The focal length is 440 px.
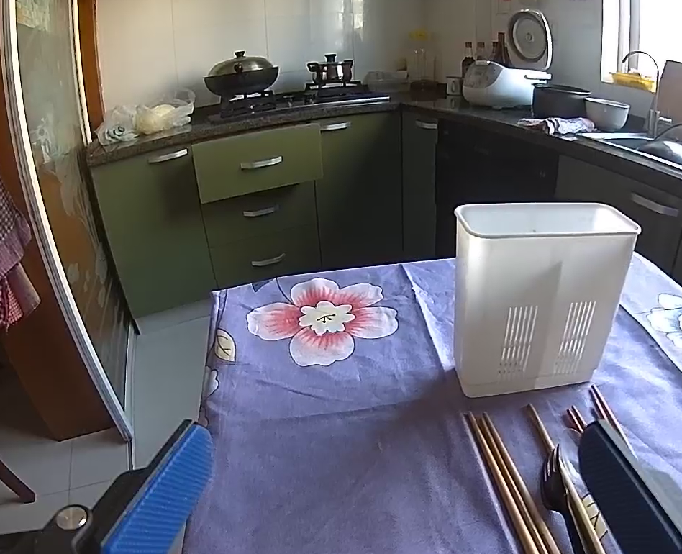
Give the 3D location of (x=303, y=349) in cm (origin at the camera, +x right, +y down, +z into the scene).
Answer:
(-4.0, 7.5, 46.1)

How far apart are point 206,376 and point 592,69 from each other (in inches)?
68.63

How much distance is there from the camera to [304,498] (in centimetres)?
29.7

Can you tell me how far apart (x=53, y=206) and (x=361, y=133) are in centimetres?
121.1

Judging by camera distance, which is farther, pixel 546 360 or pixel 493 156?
pixel 493 156

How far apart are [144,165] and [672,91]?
1878 millimetres

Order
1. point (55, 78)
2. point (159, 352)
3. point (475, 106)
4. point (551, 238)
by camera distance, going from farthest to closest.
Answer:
point (159, 352)
point (475, 106)
point (55, 78)
point (551, 238)

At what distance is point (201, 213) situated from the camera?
1685 millimetres

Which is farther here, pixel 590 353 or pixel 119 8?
pixel 119 8

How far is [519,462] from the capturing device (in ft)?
0.988

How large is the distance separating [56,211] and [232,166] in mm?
661

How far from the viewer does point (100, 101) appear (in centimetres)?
173.7

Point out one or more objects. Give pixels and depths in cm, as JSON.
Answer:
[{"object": "holder", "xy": [542, 299], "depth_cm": 31.6}]

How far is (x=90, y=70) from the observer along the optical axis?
1642 millimetres

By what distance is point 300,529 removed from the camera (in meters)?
0.273

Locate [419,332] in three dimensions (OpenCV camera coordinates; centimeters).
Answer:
(8.3, 6.0, 46.6)

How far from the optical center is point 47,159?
1.080 metres

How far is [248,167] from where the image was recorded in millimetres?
1567
